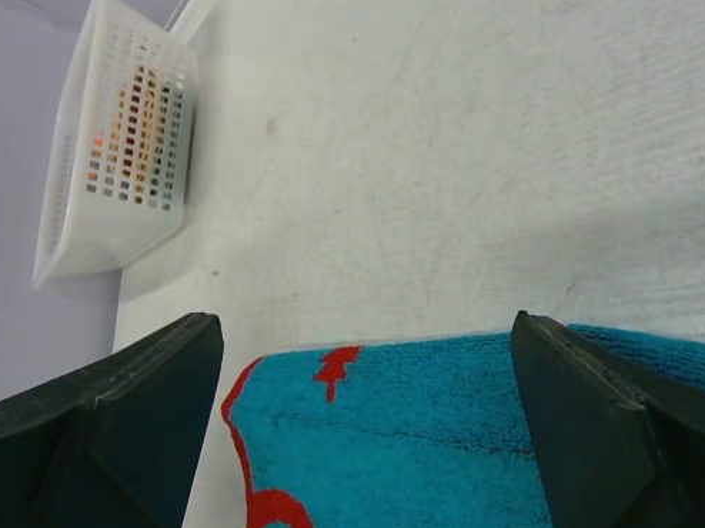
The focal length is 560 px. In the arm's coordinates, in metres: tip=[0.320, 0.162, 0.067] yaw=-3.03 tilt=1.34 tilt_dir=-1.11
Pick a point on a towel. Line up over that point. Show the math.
Towel: at (387, 455)
Where the gripper would land: (502, 335)
Gap right in the picture ≈ -0.056 m
Gap up in the picture ≈ -0.040 m
Picture right, in the arm's axes = (cos(yaw), sin(yaw)) = (cos(-3.03), sin(-3.03)) = (-0.994, -0.111)
Picture up, in the arm's axes = (-sin(yaw), cos(yaw)) = (0.111, -0.994)
Move = gap right × picture right + gap up × picture up = -0.056 × (-0.994, -0.111) + (-0.040) × (0.111, -0.994) = (0.051, 0.046) m
Goal = tip + move = (0.320, 0.162) + (0.051, 0.046) = (0.371, 0.208) m
Length of the move = √(0.051² + 0.046²) = 0.069 m
Lined up before moving (within 0.02 m)? 0.069 ≥ 0.02, so no
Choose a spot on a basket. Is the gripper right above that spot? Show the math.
Basket: at (127, 106)
Where the gripper would land: (502, 335)
Gap right in the picture ≈ -0.371 m
Gap up in the picture ≈ 0.242 m
Picture right, in the arm's axes = (cos(yaw), sin(yaw)) = (cos(-3.03), sin(-3.03)) = (-0.994, -0.111)
Picture up, in the arm's axes = (-sin(yaw), cos(yaw)) = (0.111, -0.994)
Move = gap right × picture right + gap up × picture up = -0.371 × (-0.994, -0.111) + 0.242 × (0.111, -0.994) = (0.396, -0.199) m
Goal = tip + move = (0.320, 0.162) + (0.396, -0.199) = (0.716, -0.037) m
Length of the move = √(0.396² + (-0.199)²) = 0.443 m
Lined up (within 0.02 m)? 0.443 ≥ 0.02, so no
